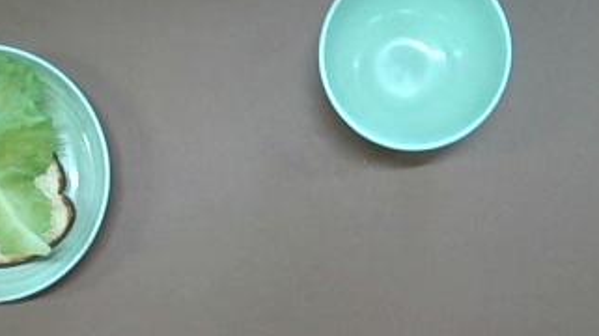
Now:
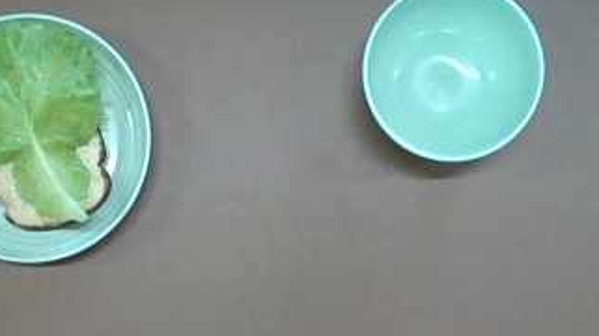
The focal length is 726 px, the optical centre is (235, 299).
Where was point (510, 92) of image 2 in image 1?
[478, 69]
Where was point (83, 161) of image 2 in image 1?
[42, 191]
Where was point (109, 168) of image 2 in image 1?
[71, 195]
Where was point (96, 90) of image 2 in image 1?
[46, 116]
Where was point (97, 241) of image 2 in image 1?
[68, 271]
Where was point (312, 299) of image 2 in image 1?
[296, 307]
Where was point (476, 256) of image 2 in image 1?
[462, 244]
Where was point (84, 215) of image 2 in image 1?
[48, 248]
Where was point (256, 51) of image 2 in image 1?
[209, 55]
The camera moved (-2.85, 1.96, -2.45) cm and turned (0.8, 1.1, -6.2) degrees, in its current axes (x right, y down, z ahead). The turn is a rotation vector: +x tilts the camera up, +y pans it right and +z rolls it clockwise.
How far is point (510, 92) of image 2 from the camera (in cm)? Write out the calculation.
In image 1: (478, 69)
Lens distortion: small
With the camera's turn undone = (478, 69) rotated by (-0.8, -1.1, 6.2) degrees = (484, 108)
Disparity in x = 484 - 510 = -26 px
Pixels from centre = 484 - 235 = 249 px
Depth = (focal length · move right - pixels from centre · move ahead) / disparity = (726 · (-2.85) - 249 · (-2.45)) / (-26) = (-2069.1 - (-610.05)) / (-26) = -1459.05 / (-26) = 56.1 cm
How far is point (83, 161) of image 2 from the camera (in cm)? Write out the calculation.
In image 1: (42, 191)
Lens distortion: small
With the camera's turn undone = (42, 191) rotated by (-0.8, -1.1, 6.2) degrees = (40, 180)
Disparity in x = 40 - 83 = -43 px
Pixels from centre = 40 - 235 = -195 px
Depth = (focal length · move right - pixels from centre · move ahead) / disparity = (726 · (-2.85) - (-195) · (-2.45)) / (-43) = (-2069.1 - 477.75) / (-43) = -2546.85 / (-43) = 59.2 cm
